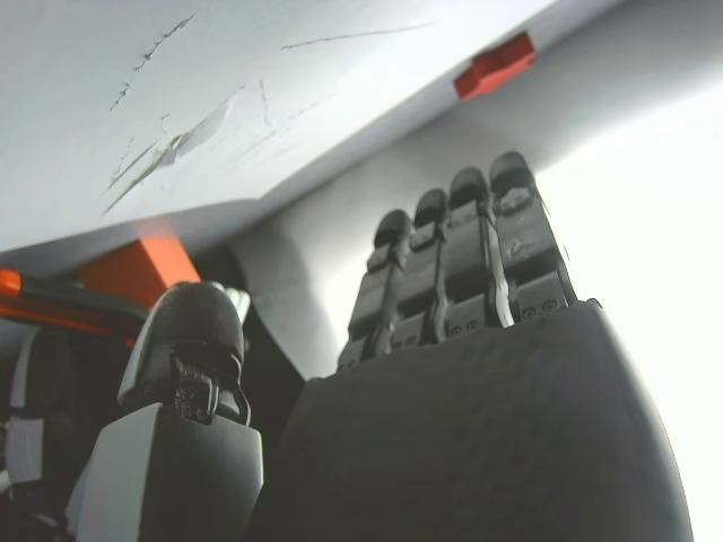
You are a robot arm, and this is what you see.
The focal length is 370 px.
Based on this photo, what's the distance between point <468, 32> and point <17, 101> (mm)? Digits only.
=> 185
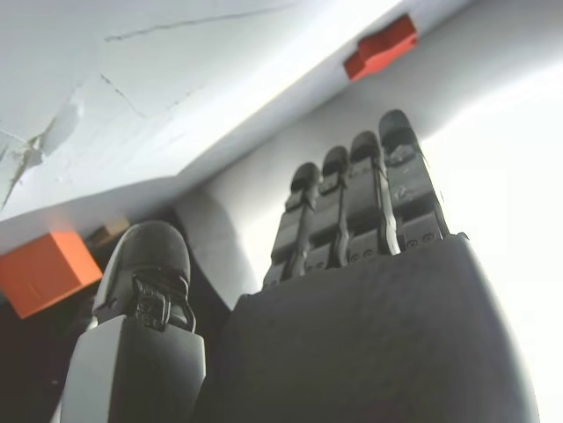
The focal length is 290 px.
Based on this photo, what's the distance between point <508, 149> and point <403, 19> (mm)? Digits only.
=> 186
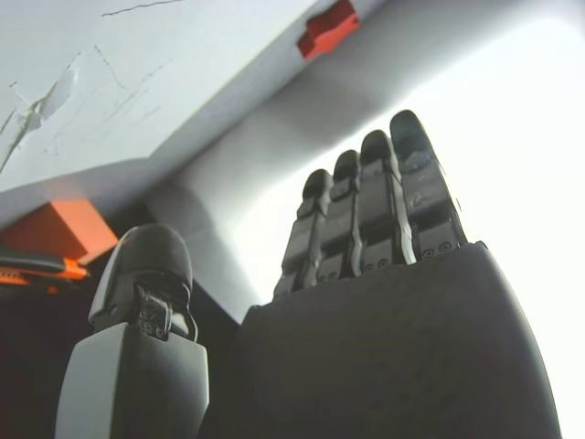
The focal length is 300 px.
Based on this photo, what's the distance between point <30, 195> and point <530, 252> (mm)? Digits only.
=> 542
